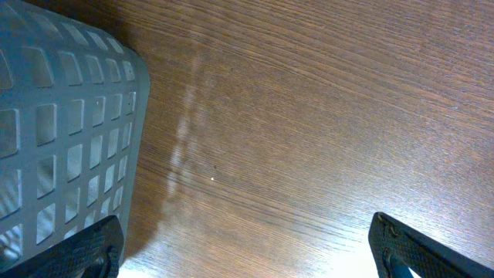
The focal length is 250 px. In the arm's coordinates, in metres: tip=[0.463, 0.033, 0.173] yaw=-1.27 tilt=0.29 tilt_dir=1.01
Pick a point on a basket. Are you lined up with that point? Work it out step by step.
Basket: at (62, 132)
Going straight down, the gripper lands at: (279, 133)
Error right in the picture ≈ -0.128 m
Error up in the picture ≈ 0.022 m
Picture right, in the arm's axes = (cos(yaw), sin(yaw)) = (cos(-1.27), sin(-1.27)) = (0.296, -0.955)
Picture up, in the arm's axes = (-sin(yaw), cos(yaw)) = (0.955, 0.296)
Move = error right * picture right + error up * picture up = -0.128 * (0.296, -0.955) + 0.022 * (0.955, 0.296) = (-0.017, 0.129) m
Goal = tip + move = (0.463, 0.033) + (-0.017, 0.129) = (0.446, 0.162) m
Length of the move = sqrt((-0.017)^2 + 0.129^2) = 0.130 m
Lined up (within 0.02 m)? 0.130 >= 0.02, so no
